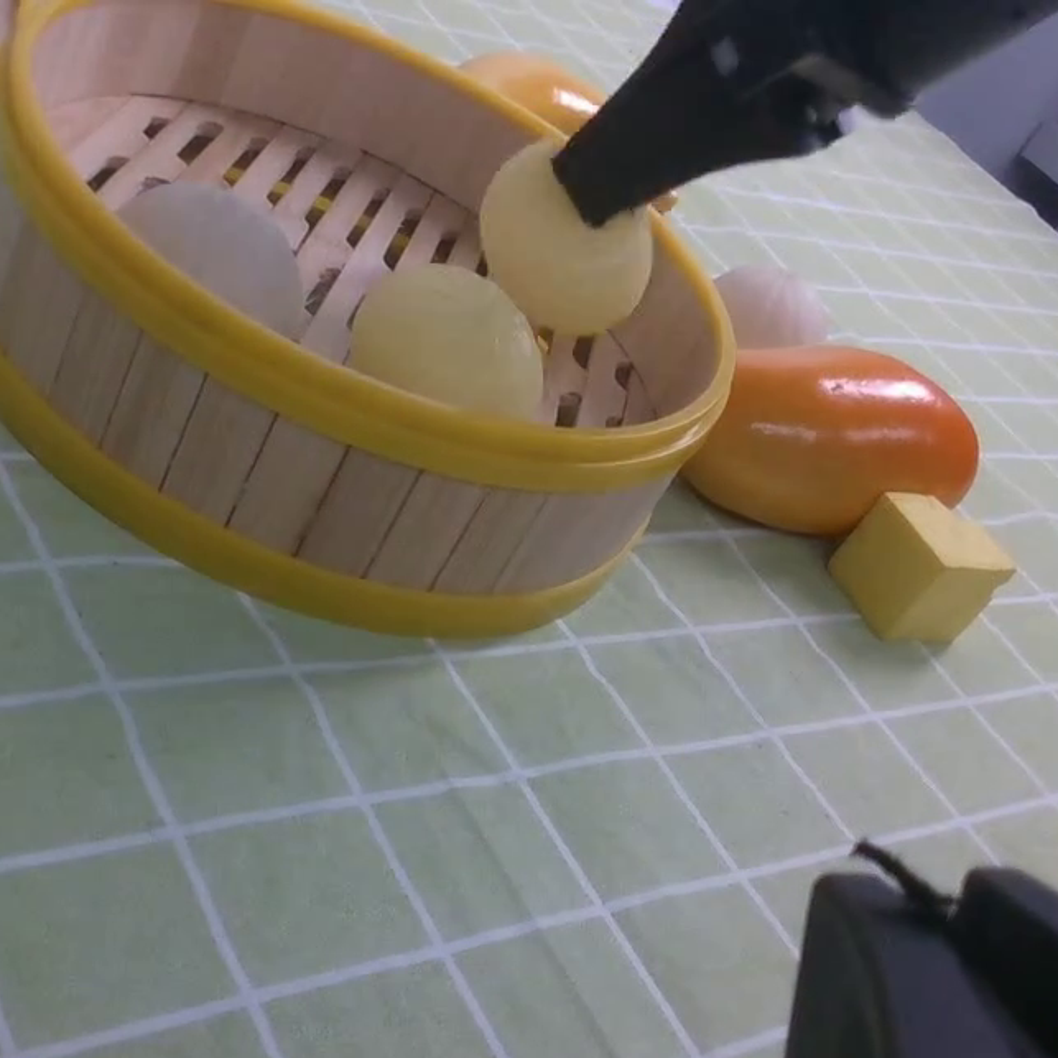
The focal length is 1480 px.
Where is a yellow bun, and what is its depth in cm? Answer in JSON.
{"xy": [565, 265], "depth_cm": 43.2}
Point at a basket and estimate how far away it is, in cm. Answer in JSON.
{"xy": [403, 515], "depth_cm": 35.0}
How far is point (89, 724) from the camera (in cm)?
31.4
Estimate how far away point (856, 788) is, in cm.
40.8
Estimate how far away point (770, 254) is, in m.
0.672
